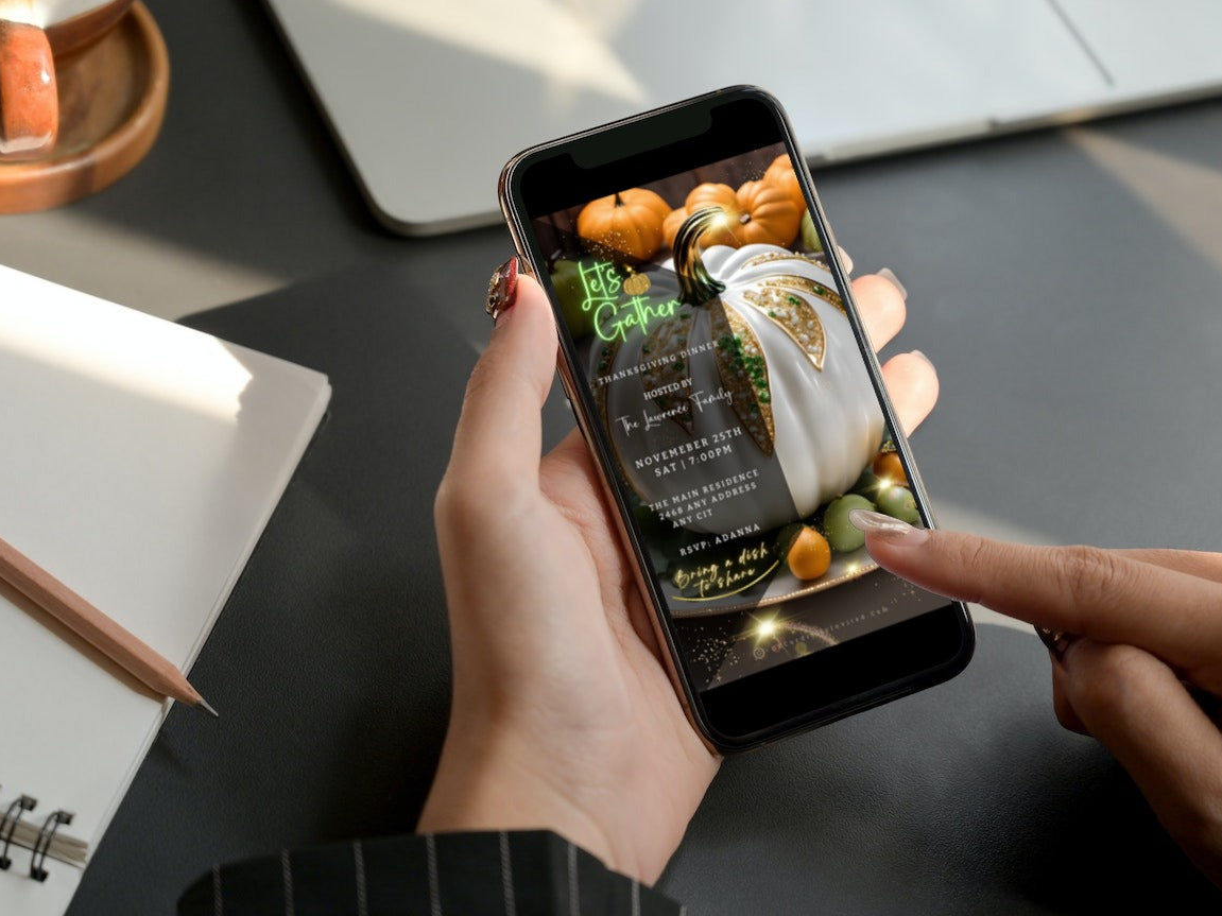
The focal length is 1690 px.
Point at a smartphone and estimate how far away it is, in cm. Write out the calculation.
Location: (734, 414)
Opposite edges: (630, 120), (837, 718)
Apparent size = sqrt((837 - 630)^2 + (718 - 120)^2) = 633 px
Physical size: about 14.2 cm
Distance from the camera = focal length * physical size / apparent size = 1690 * 14.2 / 633 = 37.9 cm
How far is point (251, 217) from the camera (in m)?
0.443
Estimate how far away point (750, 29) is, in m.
0.481
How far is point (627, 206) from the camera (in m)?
0.381
